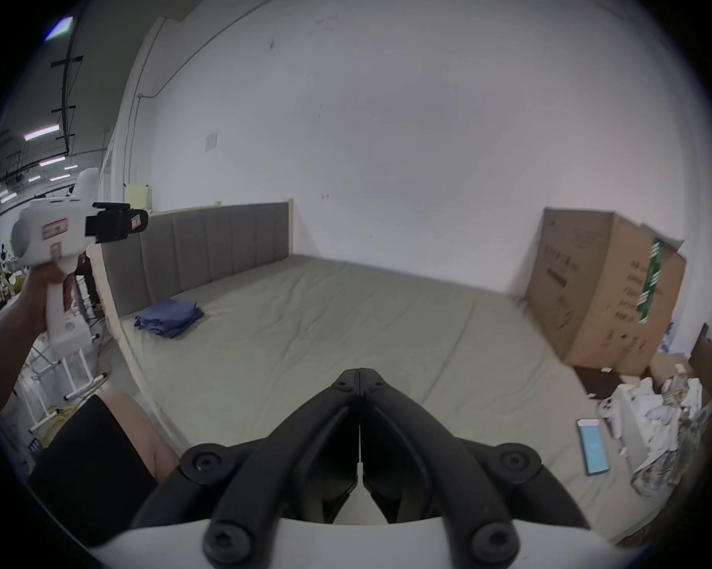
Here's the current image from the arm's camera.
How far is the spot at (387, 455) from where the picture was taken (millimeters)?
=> 66 mm
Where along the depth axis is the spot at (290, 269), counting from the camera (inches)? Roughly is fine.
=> 46 in
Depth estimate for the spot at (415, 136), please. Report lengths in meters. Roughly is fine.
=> 0.98 m
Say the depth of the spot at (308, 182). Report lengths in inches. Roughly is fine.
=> 52 in
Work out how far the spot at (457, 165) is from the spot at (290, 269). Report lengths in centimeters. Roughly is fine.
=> 105 cm
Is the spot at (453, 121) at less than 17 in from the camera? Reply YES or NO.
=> NO
